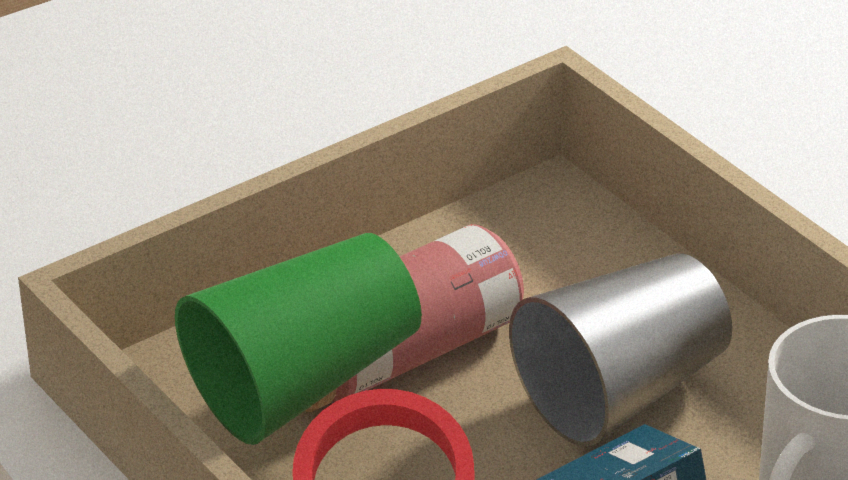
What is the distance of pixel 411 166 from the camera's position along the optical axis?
173.5 cm

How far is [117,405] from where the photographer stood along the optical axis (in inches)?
60.91

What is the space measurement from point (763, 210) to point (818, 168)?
167 mm

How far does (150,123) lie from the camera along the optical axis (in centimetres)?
185.4

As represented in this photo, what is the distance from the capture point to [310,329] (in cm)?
149.8

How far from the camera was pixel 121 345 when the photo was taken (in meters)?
1.66

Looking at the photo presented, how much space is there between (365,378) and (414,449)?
4.9 centimetres

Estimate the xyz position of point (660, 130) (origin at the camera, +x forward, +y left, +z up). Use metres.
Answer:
(1.710, -0.145, 0.067)

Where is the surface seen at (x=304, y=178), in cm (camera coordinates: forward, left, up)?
(168.3, 7.2, 3.7)

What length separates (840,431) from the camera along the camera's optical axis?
144.0 centimetres

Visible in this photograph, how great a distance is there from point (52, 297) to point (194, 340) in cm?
9.5

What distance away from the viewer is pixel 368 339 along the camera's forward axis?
59.88 inches

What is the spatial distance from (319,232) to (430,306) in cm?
13.3

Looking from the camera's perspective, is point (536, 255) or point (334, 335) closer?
point (334, 335)

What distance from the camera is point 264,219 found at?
1680mm

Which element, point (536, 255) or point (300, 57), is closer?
point (536, 255)

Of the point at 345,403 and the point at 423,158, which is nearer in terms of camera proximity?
the point at 345,403
